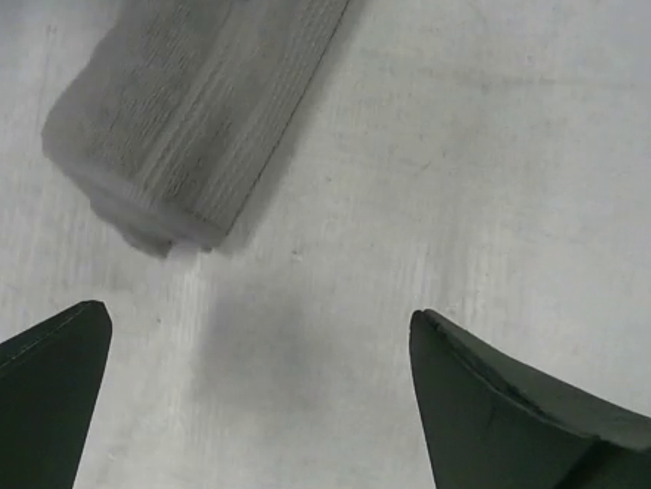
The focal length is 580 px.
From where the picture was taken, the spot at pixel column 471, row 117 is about 276 mm away.
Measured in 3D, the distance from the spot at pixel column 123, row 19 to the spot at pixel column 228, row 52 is 38 mm.
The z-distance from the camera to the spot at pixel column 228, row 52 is 204 mm.
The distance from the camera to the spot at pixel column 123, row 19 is 197 mm.
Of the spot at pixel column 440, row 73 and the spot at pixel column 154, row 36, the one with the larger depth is the spot at pixel column 440, row 73.
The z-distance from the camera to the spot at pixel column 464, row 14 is 278 mm.
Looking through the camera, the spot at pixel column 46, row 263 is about 264 mm away.
